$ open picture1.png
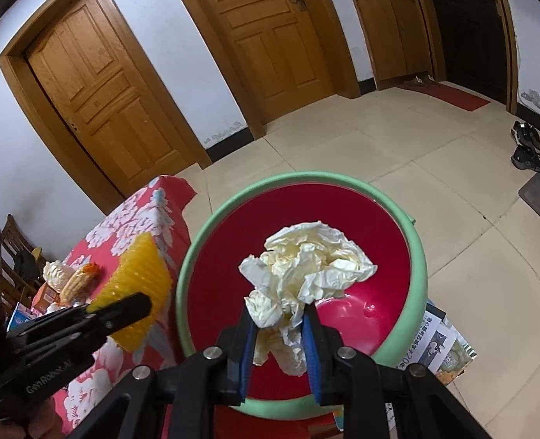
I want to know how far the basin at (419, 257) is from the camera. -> around 144 mm
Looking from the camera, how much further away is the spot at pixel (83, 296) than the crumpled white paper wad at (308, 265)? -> around 149 mm
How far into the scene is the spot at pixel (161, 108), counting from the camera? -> around 1524 mm
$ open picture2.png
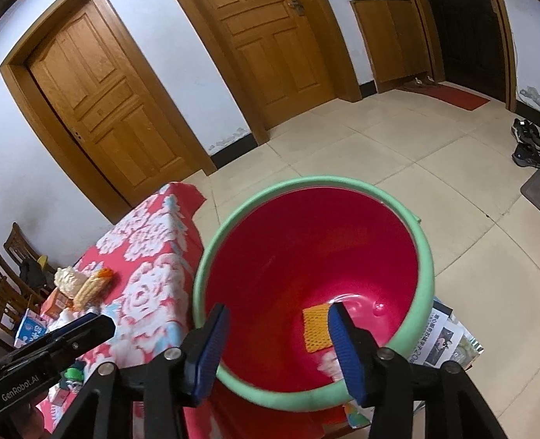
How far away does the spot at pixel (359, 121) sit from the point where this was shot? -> around 1467 mm
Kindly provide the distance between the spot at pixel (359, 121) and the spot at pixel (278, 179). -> around 731 mm
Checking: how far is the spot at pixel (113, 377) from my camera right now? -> around 55 mm
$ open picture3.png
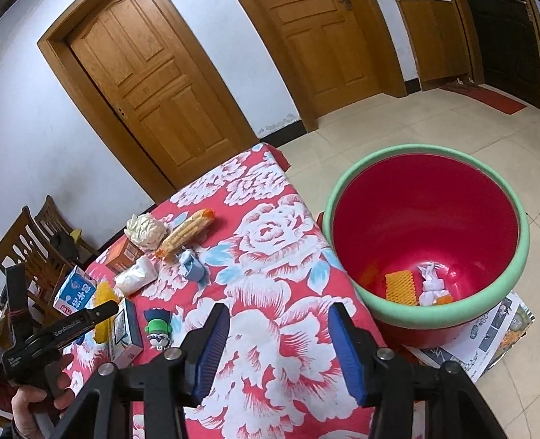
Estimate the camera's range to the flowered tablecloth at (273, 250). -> around 232 mm
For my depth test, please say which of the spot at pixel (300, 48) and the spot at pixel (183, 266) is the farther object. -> the spot at pixel (300, 48)
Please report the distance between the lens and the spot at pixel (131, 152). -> around 1668 mm
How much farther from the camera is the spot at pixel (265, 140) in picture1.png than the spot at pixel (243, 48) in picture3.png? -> 373 mm
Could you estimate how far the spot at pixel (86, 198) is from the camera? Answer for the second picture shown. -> around 1488 mm
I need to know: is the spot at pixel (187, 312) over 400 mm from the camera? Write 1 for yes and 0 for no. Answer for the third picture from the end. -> 0
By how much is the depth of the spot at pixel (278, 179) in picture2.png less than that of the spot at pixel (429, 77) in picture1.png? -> 212 mm
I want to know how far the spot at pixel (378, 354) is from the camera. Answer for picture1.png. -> around 112 mm
